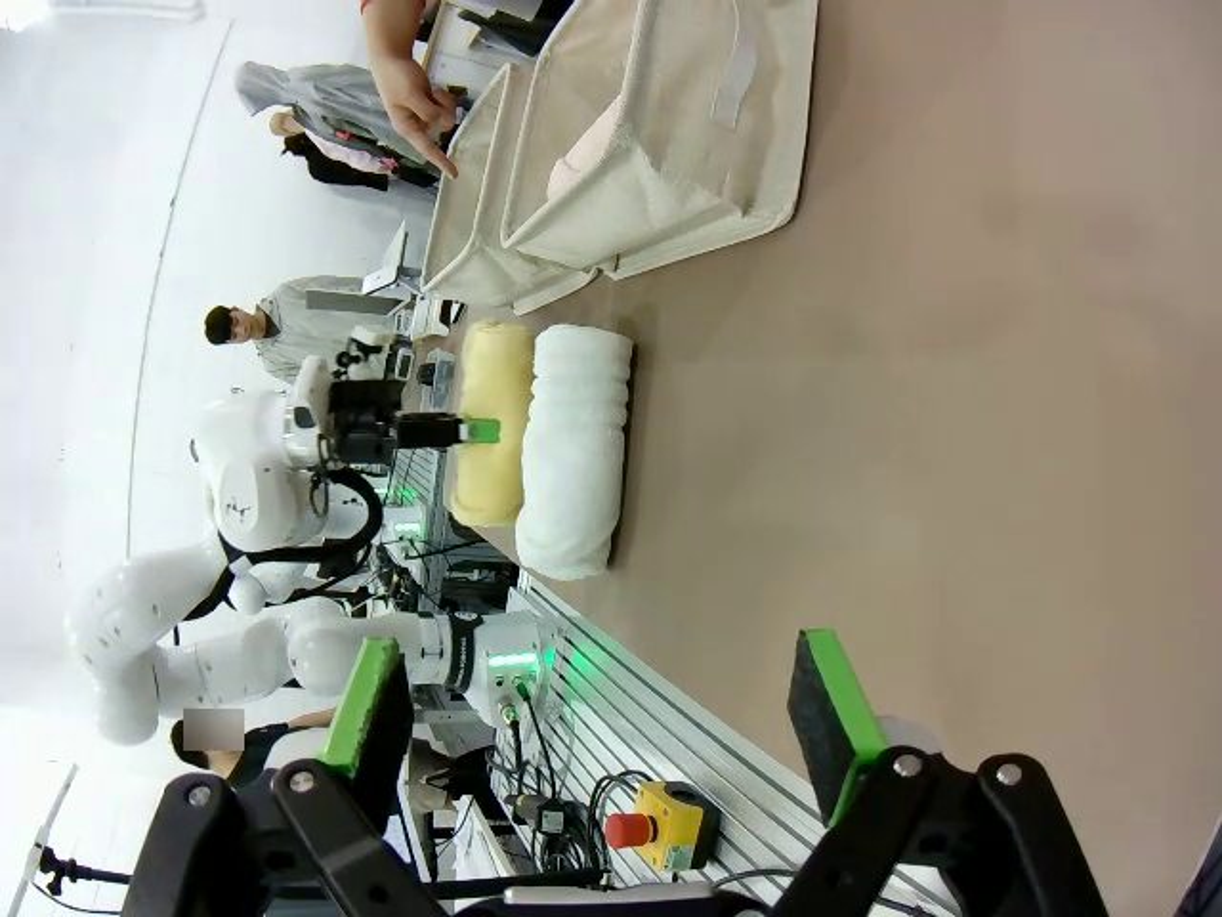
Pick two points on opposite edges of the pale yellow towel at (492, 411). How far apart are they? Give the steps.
True size: about 20.9 cm
Opposite edges: (484, 524), (499, 324)
Size in the image = sqrt((499 - 484)^2 + (524 - 324)^2) = 201 px
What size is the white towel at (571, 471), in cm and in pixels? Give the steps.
True size: about 21.0 cm
Opposite edges: (563, 580), (583, 326)
Size in the image = sqrt((583 - 563)^2 + (580 - 326)^2) = 255 px
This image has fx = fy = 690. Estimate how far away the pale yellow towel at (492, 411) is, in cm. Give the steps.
Depth = focal length * true size / size in the image = 690 * 20.9 / 201 = 71.7 cm
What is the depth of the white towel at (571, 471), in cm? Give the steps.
Depth = focal length * true size / size in the image = 690 * 21.0 / 255 = 56.8 cm
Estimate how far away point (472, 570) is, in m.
2.146
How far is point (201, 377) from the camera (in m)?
4.447
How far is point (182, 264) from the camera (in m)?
4.384
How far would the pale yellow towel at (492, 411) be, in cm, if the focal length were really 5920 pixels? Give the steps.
Depth = focal length * true size / size in the image = 5920 * 20.9 / 201 = 615.6 cm
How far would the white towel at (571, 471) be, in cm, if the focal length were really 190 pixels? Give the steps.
Depth = focal length * true size / size in the image = 190 * 21.0 / 255 = 15.6 cm
